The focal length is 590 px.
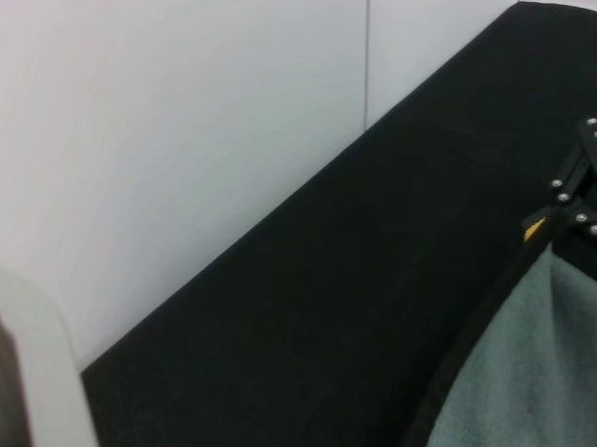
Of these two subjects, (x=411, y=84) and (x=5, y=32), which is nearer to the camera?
(x=5, y=32)

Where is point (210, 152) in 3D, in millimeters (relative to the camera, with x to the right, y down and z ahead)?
(-68, -55, 460)

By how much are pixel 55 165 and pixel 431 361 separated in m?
0.261

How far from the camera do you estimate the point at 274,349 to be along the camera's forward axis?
0.388m

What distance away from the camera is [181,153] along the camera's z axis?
440 mm

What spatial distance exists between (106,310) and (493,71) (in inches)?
18.47

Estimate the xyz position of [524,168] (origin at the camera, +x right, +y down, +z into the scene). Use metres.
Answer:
(0.194, -0.047, 0.514)

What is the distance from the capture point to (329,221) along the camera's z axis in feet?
1.579

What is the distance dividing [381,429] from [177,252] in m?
0.223

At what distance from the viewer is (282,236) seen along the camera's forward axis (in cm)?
47.4

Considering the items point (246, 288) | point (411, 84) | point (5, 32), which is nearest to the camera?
point (5, 32)

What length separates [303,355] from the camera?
383 mm

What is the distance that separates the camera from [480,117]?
58.1cm

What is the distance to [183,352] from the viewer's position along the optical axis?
39.1 centimetres

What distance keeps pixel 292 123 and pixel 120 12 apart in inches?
7.52

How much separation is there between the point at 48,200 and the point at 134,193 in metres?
0.067

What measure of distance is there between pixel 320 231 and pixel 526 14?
1.604 ft

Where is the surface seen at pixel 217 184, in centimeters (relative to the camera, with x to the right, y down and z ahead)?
(-6.5, -3.2, 48.0)

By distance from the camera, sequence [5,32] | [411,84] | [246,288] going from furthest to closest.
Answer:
[411,84]
[246,288]
[5,32]

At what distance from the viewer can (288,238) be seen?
471 millimetres

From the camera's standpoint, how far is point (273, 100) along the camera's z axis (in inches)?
18.98

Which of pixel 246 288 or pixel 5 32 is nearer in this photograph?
pixel 5 32
